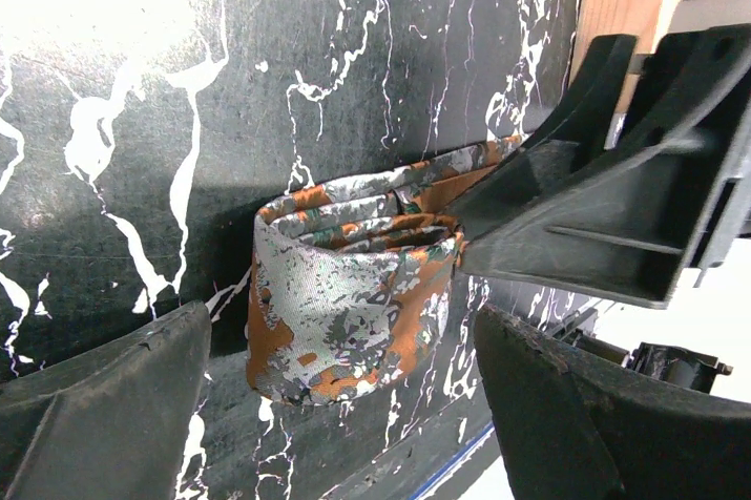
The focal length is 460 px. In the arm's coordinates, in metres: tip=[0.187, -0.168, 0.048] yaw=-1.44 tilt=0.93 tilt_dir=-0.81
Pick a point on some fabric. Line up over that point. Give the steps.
Fabric: pixel (348, 356)
Where the gripper would land: (340, 310)
Gap right in the image ≈ -0.007 m
Gap up in the image ≈ -0.009 m
Image right, in the arm's axes = (cos(yaw), sin(yaw)) = (cos(-1.44), sin(-1.44)) = (0.130, -0.991)
Image up, in the arm's axes = (-sin(yaw), cos(yaw)) = (0.991, 0.130)
Move = gap right * image right + gap up * image up = -0.007 * (0.130, -0.991) + (-0.009) * (0.991, 0.130) = (-0.010, 0.006) m
New position = tip + move = (0.187, -0.168) + (-0.010, 0.006) = (0.177, -0.162) m
Length of the move = sqrt((-0.010)^2 + 0.006^2) = 0.012 m
Lined up before moving (within 0.02 m)? 0.012 < 0.02, so yes
